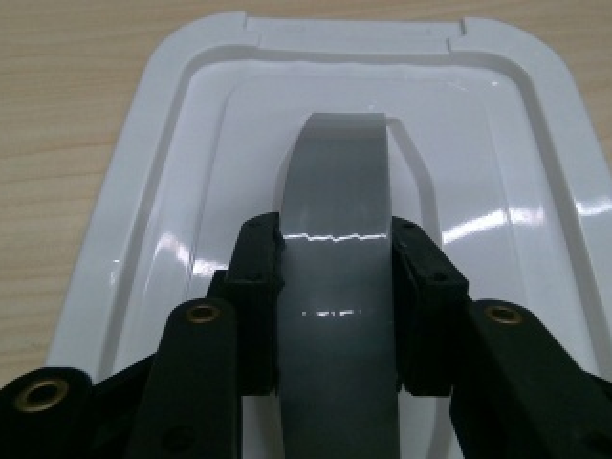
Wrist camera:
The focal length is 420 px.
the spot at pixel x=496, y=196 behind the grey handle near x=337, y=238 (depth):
61 mm
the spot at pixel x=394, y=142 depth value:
162 mm
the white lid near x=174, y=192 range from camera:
147 mm
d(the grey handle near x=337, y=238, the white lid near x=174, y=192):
80 mm
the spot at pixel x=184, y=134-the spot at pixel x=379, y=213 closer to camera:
The spot at pixel x=379, y=213
